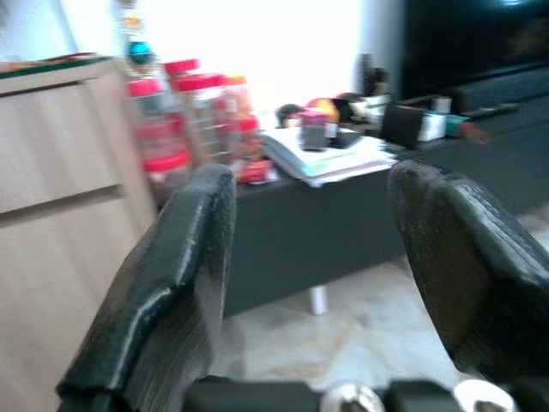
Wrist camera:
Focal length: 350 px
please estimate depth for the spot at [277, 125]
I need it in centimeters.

105.0 cm

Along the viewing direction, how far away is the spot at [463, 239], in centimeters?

6.4 cm

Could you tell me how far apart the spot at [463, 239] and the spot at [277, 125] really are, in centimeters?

101.4 cm

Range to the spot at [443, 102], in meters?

1.064 m

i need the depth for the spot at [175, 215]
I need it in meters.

0.065 m

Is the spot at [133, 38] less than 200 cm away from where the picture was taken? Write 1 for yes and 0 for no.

1

